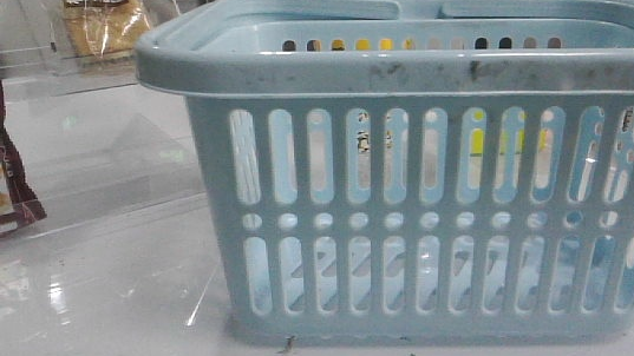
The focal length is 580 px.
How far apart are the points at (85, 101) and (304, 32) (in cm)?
53.8
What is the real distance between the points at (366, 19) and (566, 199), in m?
0.234
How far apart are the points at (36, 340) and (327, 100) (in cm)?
24.4
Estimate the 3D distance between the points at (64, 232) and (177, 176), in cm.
12.8
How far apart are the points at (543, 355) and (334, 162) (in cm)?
17.4
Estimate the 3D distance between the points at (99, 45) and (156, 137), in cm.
17.1
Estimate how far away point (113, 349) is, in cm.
35.2
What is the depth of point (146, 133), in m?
0.714
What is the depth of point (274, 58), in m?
0.252
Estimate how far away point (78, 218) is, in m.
0.504
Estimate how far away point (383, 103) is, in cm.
28.1
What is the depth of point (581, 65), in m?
0.255
